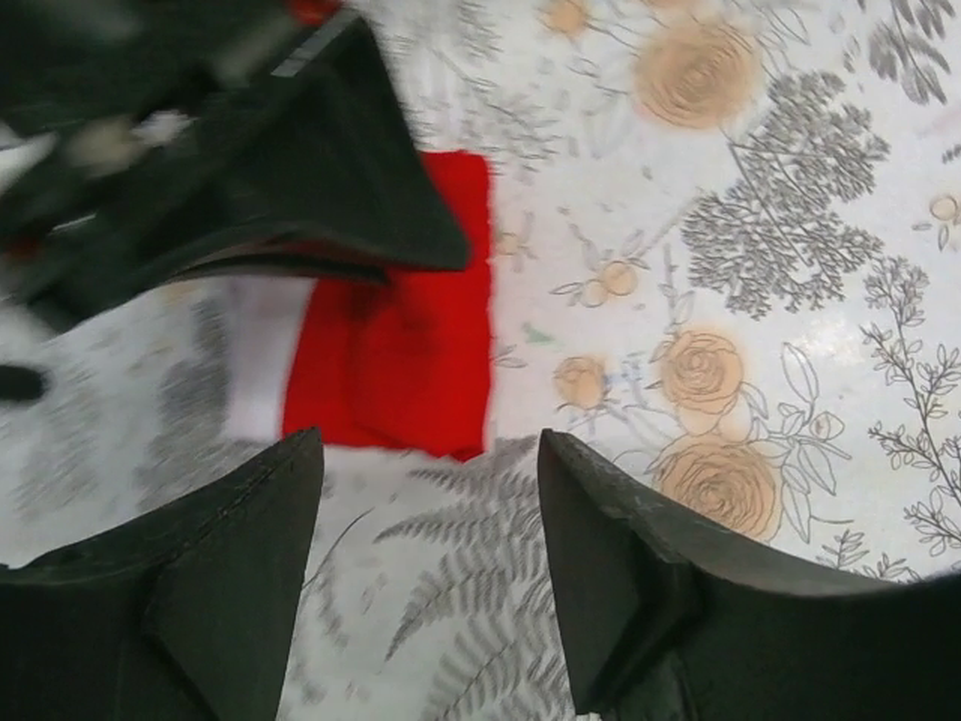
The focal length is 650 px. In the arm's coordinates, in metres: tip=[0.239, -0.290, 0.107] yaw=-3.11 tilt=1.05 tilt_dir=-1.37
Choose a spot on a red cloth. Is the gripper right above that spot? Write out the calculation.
Red cloth: pixel (391, 364)
Where the gripper would land: (497, 455)
Offset right in the image: about -0.038 m
Offset up in the image: about 0.033 m
Image right, in the arm's axes = (cos(yaw), sin(yaw)) = (cos(-3.11), sin(-3.11)) = (-1.000, -0.032)
Image up, in the arm's axes = (-sin(yaw), cos(yaw)) = (0.032, -1.000)
Move = offset right * image right + offset up * image up = -0.038 * (-1.000, -0.032) + 0.033 * (0.032, -1.000) = (0.039, -0.032) m
Target = tip + move = (0.239, -0.290) + (0.039, -0.032) = (0.278, -0.322) m
Distance to move = sqrt(0.039^2 + (-0.032)^2) = 0.050 m
Lined up (within 0.02 m)? 0.050 >= 0.02, so no
